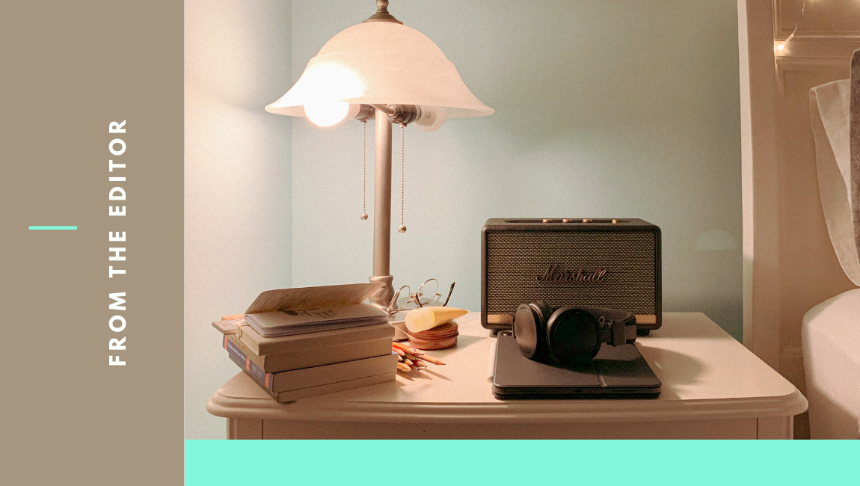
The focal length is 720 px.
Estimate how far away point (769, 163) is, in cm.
122.4
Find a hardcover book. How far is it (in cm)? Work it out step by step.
Pixel: (313, 371)
Opposite edges: (235, 363), (395, 370)
Size in pixels = √((395 − 235)² + (370 − 363)²) = 160 px
True size ≈ 19.3 cm
Distance from the camera = focal length × true size ÷ size in pixels = 720 × 19.3 ÷ 160 = 86.8 cm
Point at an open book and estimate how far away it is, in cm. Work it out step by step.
Pixel: (314, 309)
Opposite edges: (245, 315), (383, 310)
Size in pixels = √((383 − 245)² + (315 − 310)²) = 138 px
True size ≈ 17.4 cm
Distance from the camera = focal length × true size ÷ size in pixels = 720 × 17.4 ÷ 138 = 90.8 cm
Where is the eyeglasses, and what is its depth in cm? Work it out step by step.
Pixel: (418, 297)
Opposite edges: (388, 305), (453, 288)
Size in pixels = √((453 − 388)² + (305 − 288)²) = 67 px
True size ≈ 11.7 cm
Distance from the camera = focal length × true size ÷ size in pixels = 720 × 11.7 ÷ 67 = 125.7 cm
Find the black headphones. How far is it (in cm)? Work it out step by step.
Pixel: (570, 331)
Opposite edges: (514, 332), (636, 329)
Size in pixels = √((636 − 514)² + (332 − 329)²) = 122 px
True size ≈ 15.4 cm
Distance from the camera = focal length × true size ÷ size in pixels = 720 × 15.4 ÷ 122 = 90.9 cm
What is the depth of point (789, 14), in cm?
122.7
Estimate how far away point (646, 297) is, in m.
1.066
